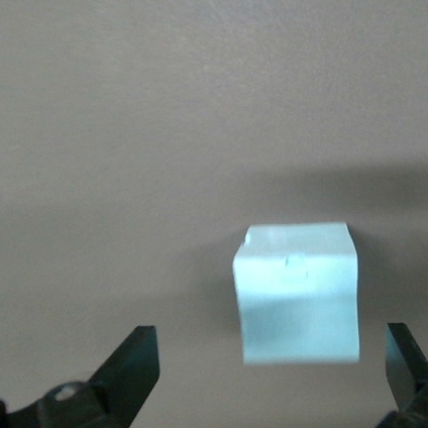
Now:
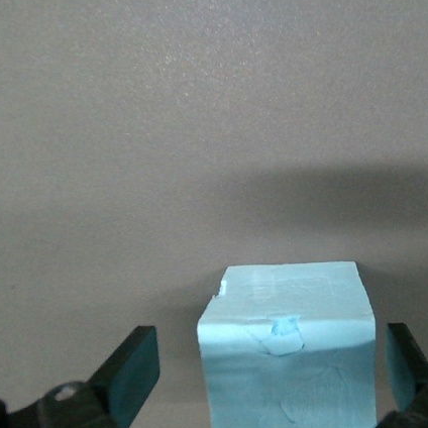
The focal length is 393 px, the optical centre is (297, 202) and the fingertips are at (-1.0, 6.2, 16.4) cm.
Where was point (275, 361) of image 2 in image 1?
[287, 285]
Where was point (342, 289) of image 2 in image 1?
[335, 240]
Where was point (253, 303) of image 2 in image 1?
[271, 249]
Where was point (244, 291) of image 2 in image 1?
[263, 241]
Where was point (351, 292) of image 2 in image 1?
[342, 242]
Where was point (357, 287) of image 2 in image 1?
[347, 239]
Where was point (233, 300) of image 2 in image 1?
[256, 247]
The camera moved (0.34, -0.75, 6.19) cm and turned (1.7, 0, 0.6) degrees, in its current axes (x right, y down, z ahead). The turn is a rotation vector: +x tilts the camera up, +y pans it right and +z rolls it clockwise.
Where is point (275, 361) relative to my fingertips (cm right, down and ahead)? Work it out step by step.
Match in image 1: (287, 285)
Lens distortion: small
Without the rotation = (287, 285) rotated by (-1.7, 0, -0.6) degrees = (288, 297)
Shift in y = 297 - 361 = -64 px
Pixels from centre = 297 - 202 = 95 px
Depth = (focal length * move down - pixels from centre * move ahead) / shift = (393 * (-0.75) - 95 * 6.19) / (-64) = (-294.75 - 588.05) / (-64) = -882.8 / (-64) = 13.8 cm
Right of the camera = (x - centre x) * depth / focal length = (275 - 297) * 13.8 / 393 = -0.8 cm
Down from the camera = (y - centre y) * depth / focal length = (361 - 202) * 13.8 / 393 = 5.6 cm
From the fingertips = (right, down, depth) - fingertips = (-0.8, 5.6, 13.8) - (-1.0, 6.2, 16.4) = (0.2, -0.6, -2.6) cm
Between the fingers? maybe
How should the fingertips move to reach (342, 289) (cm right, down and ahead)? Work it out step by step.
Match in image 1: (335, 240)
Lens distortion: small
Without the rotation = (335, 240) rotated by (-1.7, 0, -0.6) degrees = (336, 251)
Shift in y = 251 - 289 = -38 px
Pixels from centre = 251 - 202 = 49 px
Depth = (focal length * move down - pixels from centre * move ahead) / shift = (393 * (-0.75) - 49 * 6.19) / (-38) = (-294.75 - 303.31) / (-38) = -598.06 / (-38) = 15.7 cm
Right of the camera = (x - centre x) * depth / focal length = (342 - 297) * 15.7 / 393 = 1.8 cm
Down from the camera = (y - centre y) * depth / focal length = (289 - 202) * 15.7 / 393 = 3.5 cm
From the fingertips = (right, down, depth) - fingertips = (1.8, 3.5, 15.7) - (-1.0, 6.2, 16.4) = (2.8, -2.7, -0.7) cm
Between the fingers? no
